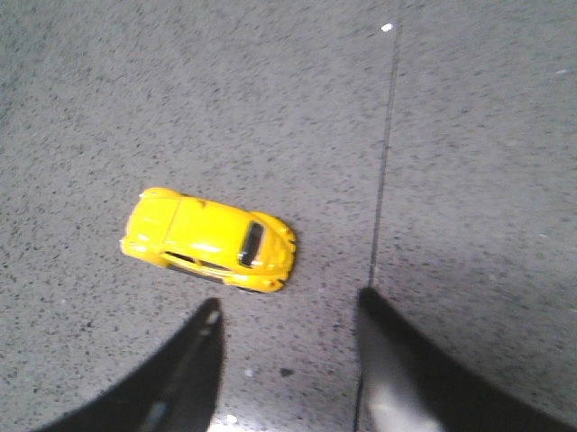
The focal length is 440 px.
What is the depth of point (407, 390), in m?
0.074
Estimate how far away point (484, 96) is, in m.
0.303
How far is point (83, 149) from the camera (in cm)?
32.3
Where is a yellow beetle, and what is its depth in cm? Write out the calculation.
Pixel: (229, 245)
Endpoints: (130, 219), (293, 261)
Apparent span = sqrt((293 - 130)^2 + (261 - 219)^2) = 168 px
Actual span: about 10.2 cm
Depth = focal length * actual span / apparent span = 440 * 10.2 / 168 = 26.7 cm
